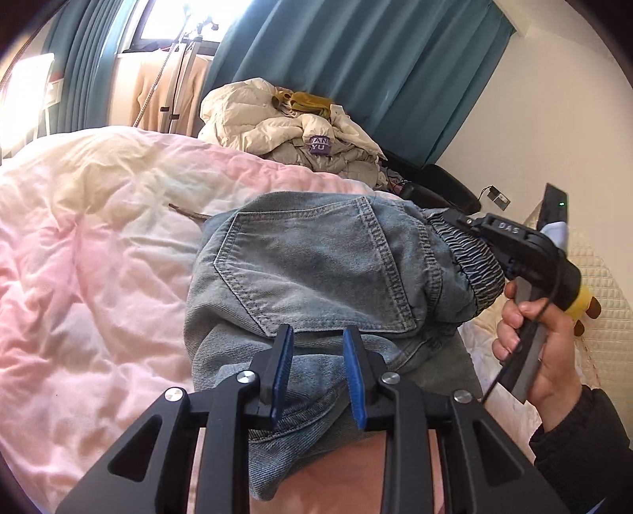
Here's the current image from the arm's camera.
closer to camera: the spot at pixel <165, 229> or the spot at pixel <389, 197>?
1: the spot at pixel <389, 197>
2: the spot at pixel <165, 229>
2
Find the distance between the spot at pixel <353, 475> and the camera.
1: 77 millimetres
2: 150 millimetres
2
Which of the spot at pixel <448, 382> and the spot at pixel <440, 139> is at the greater distance from the camera?
1: the spot at pixel <448, 382>
2: the spot at pixel <440, 139>
2
Where along the depth axis is the spot at pixel <402, 153>, counting from the camera?
1: 826 millimetres
2: 424 millimetres
3: 1608 millimetres
3
Any idea how far the spot at pixel <406, 258> is from the spot at pixel <448, 382>?
1: 34 millimetres
2: 71 millimetres
3: 147 millimetres
3
